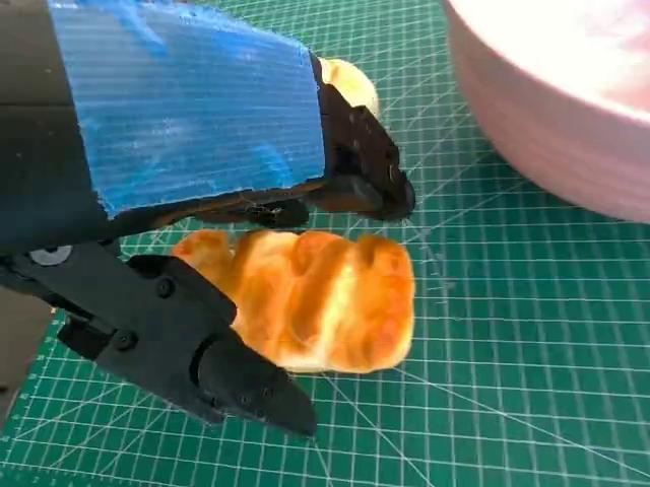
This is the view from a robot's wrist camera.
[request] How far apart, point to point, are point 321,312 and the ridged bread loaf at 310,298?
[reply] 0.7 centimetres.
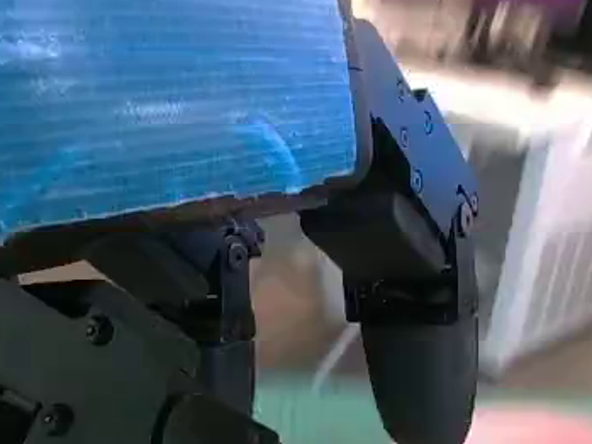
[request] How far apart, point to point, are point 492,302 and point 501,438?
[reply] 128.1 centimetres.
